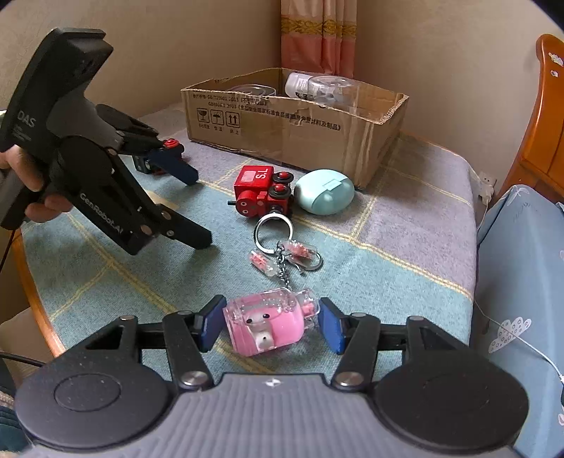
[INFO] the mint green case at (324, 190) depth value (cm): 22
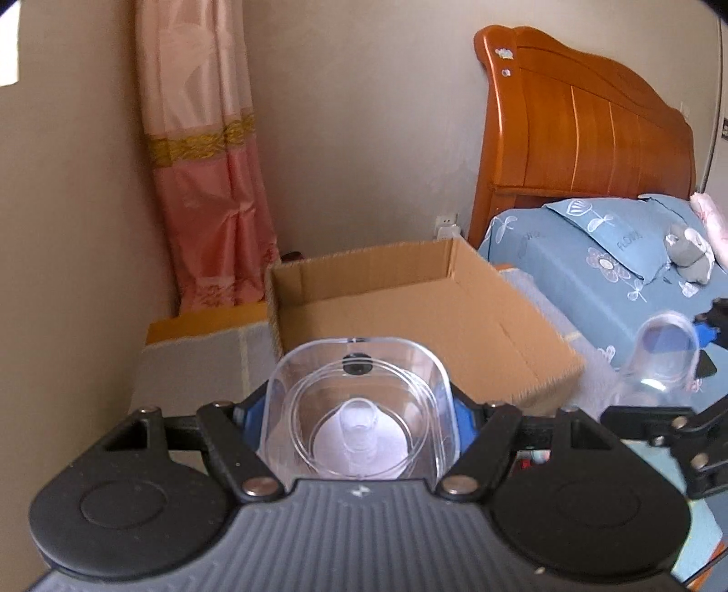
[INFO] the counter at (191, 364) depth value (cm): 34
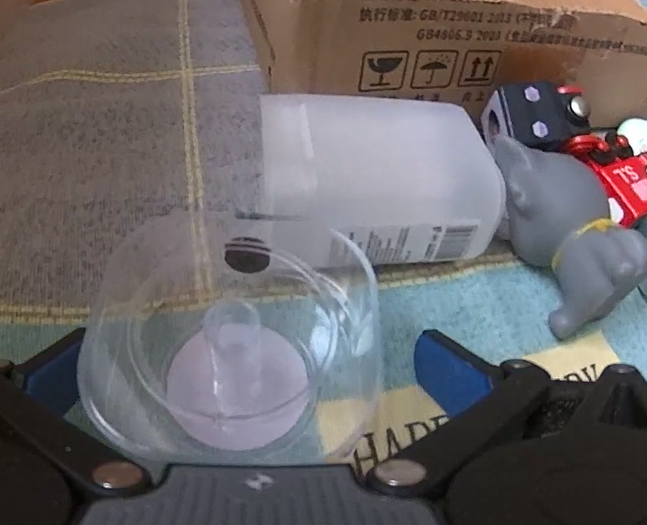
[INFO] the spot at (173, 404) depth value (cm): 13
